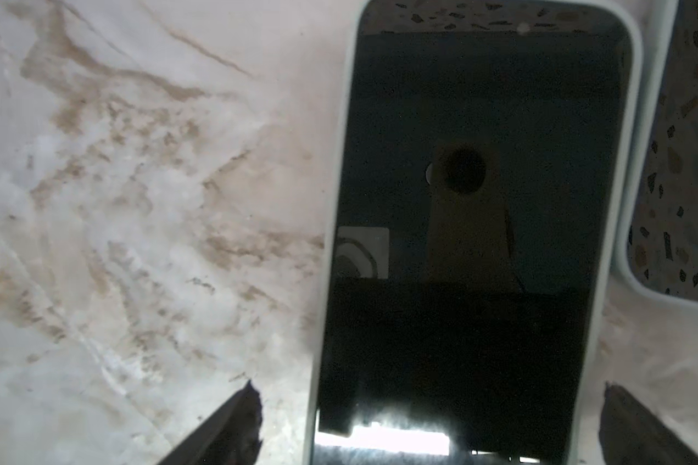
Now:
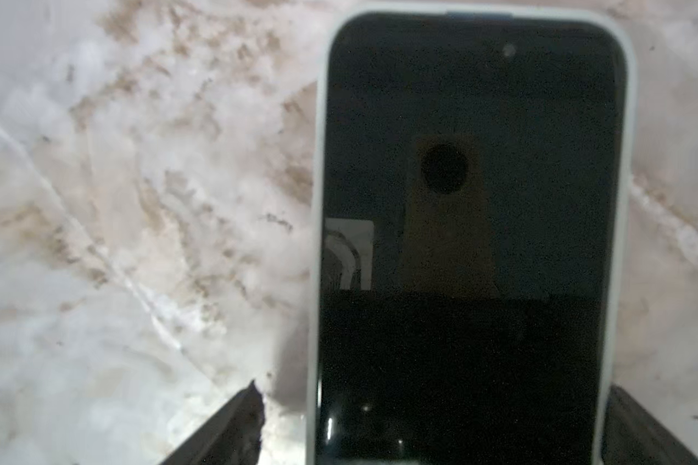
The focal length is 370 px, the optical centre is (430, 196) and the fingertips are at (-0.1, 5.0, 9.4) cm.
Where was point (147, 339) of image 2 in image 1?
[98, 386]
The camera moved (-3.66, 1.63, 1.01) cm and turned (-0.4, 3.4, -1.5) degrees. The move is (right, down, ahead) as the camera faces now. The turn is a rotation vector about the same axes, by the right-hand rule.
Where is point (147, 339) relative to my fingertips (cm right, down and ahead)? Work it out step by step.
Match in image 1: (98, 386)
Lens distortion: small
Without the rotation = (98, 386) rotated by (0.4, -3.4, 1.5) degrees = (52, 384)
Parallax in x = 52 - 147 = -95 px
Pixels from centre = 52 - 430 = -378 px
Depth = (focal length * move right - pixels from centre * move ahead) / parallax = (370 * (-3.66) - (-378) * 1.01) / (-95) = (-1354.2 - (-381.78)) / (-95) = -972.42 / (-95) = 10.2 cm
Right of the camera: about -7.8 cm
Down from the camera: about 3.7 cm
From the fingertips = (right, down, depth) - fingertips = (-7.8, 3.7, 10.2) - (-0.1, 5.0, 9.4) = (-7.7, -1.3, 0.8) cm
Would the fingertips close on that exact spot? no
